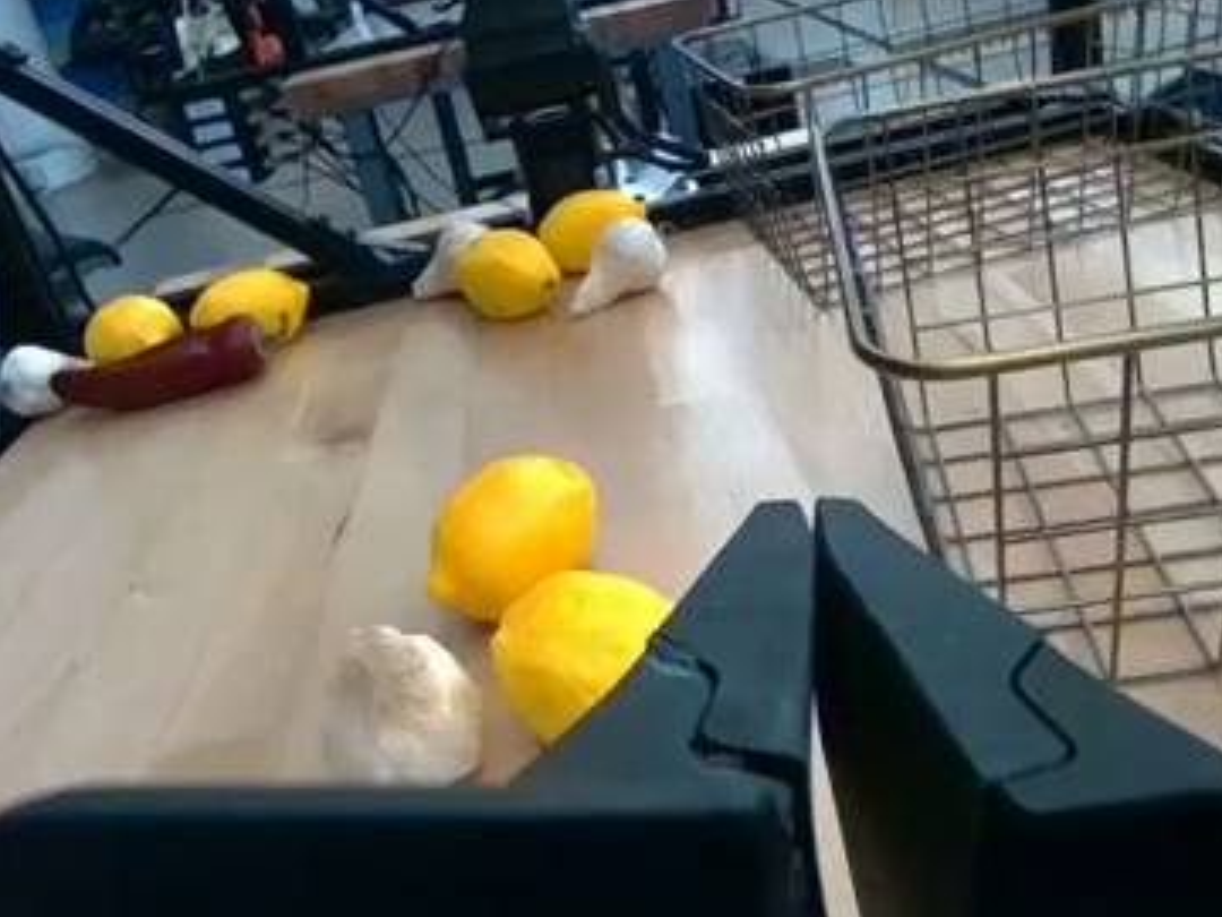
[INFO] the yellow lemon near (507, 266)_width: 55 mm
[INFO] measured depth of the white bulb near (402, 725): 310 mm
